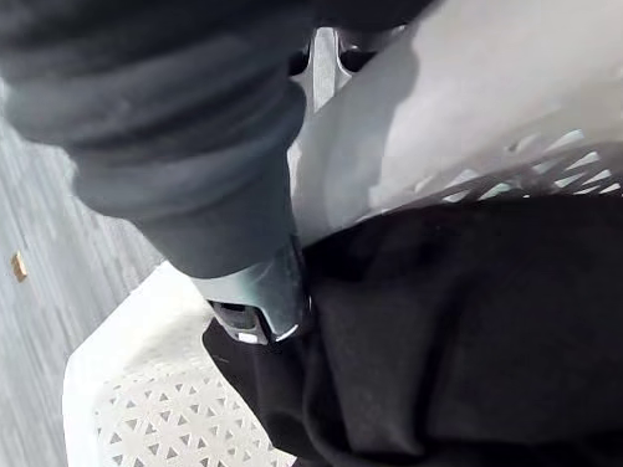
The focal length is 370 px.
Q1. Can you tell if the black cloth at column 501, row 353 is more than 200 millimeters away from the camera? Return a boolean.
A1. False

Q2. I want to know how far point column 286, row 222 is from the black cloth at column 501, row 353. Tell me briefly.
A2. Straight line: 52 millimeters.

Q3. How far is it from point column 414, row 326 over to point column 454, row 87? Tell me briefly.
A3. About 48 millimeters, straight-line.

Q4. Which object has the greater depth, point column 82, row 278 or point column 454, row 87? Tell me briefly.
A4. Point column 82, row 278.

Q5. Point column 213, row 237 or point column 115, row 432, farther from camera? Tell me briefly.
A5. Point column 115, row 432 is the farther one.

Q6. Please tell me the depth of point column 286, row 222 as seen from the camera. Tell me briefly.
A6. I'd say 75 millimeters.

